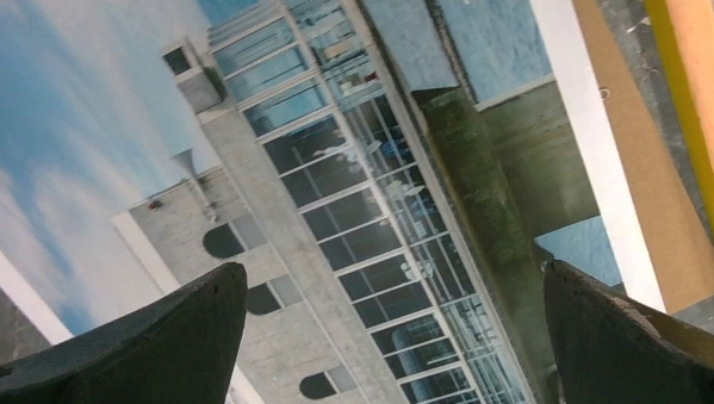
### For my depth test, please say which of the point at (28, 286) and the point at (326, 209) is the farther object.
the point at (28, 286)

